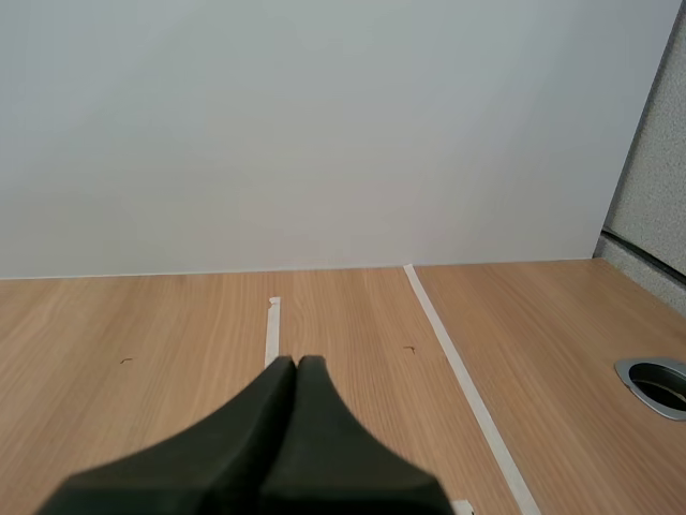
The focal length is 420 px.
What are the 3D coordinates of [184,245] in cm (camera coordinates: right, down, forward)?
(-18.7, -1.8, 47.5)

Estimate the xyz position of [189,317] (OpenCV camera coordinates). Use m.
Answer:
(-0.161, 0.057, 0.420)

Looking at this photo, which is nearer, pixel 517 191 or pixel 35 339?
pixel 35 339

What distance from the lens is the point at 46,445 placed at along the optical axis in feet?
0.94

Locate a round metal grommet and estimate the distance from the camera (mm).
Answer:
[656, 384], 363 mm

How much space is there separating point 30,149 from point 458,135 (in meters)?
0.43

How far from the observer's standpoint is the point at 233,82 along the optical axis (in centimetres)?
39.6

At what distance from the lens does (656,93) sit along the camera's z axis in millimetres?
452

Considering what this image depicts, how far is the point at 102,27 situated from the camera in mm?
361

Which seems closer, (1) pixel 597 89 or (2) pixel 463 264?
(1) pixel 597 89

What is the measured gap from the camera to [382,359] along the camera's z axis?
1.224ft

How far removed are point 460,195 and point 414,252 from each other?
0.09 metres

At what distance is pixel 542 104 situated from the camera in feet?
1.46

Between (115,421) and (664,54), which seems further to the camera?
(664,54)

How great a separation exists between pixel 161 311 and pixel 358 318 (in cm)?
20.3

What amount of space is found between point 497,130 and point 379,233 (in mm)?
173

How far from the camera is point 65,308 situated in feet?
1.39

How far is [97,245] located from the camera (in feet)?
1.52
